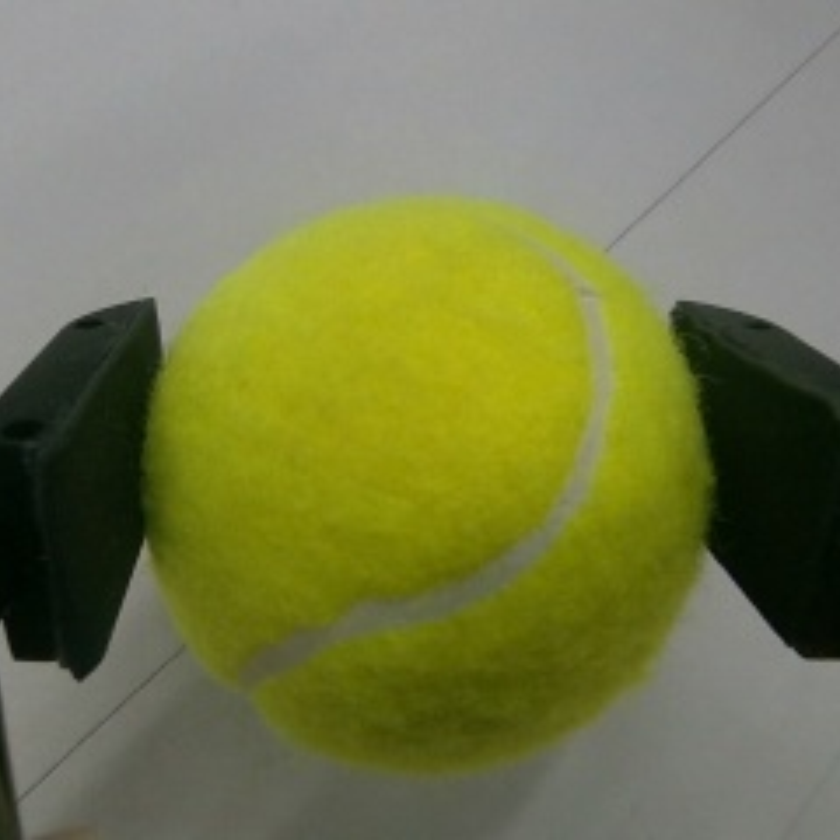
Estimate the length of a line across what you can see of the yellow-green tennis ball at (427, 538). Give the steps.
True size ≈ 5.1 cm
Endpoints: (427, 201), (427, 768)
Size in the image = 768 - 201 = 567 px
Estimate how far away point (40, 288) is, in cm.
14.4
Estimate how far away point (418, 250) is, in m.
0.064
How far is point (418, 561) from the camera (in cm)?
5.7
